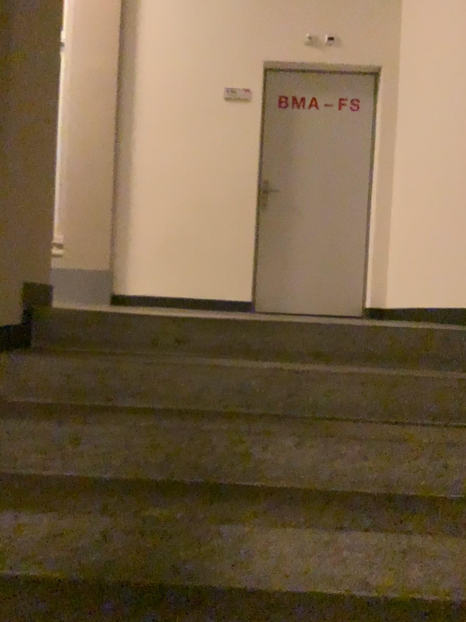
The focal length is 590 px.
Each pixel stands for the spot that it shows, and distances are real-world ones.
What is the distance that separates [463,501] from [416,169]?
2.91 metres

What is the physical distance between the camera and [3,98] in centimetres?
204

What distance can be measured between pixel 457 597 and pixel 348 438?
1.62 ft

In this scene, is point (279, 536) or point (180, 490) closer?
point (279, 536)

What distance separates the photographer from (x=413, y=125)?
13.7 feet

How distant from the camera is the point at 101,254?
4746 mm

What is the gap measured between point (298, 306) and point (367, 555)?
137 inches

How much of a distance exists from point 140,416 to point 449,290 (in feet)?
7.27

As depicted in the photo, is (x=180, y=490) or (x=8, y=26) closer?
(x=180, y=490)

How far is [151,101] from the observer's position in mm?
4736

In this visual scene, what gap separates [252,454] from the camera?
171 centimetres

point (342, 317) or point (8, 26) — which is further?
point (342, 317)

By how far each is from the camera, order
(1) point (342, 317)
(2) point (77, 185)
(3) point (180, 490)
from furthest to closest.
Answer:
(2) point (77, 185)
(1) point (342, 317)
(3) point (180, 490)

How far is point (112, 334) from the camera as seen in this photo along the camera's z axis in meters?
2.34

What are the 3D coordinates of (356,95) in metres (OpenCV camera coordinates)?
(1.02, -1.78, 4.89)

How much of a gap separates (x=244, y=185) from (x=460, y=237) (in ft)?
6.40

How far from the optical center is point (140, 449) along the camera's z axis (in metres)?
1.72

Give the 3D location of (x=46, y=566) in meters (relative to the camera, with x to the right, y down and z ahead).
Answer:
(-0.45, 0.62, 1.43)

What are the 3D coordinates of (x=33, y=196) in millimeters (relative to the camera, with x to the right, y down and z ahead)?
(-745, -425, 2188)

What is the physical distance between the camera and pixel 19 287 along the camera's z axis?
2.20m

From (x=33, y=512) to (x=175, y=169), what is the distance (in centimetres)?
368

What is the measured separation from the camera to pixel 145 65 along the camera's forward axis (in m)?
4.72

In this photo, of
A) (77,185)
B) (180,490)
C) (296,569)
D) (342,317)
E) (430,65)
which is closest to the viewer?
(296,569)
